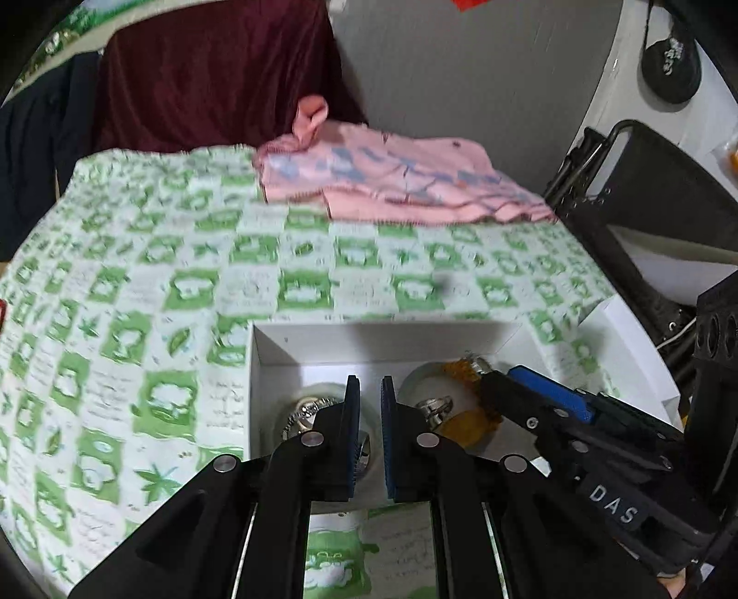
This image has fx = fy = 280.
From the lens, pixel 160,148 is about 12.9 inches away.
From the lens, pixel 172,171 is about 11.4 inches away.
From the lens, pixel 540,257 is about 14.1 inches away.
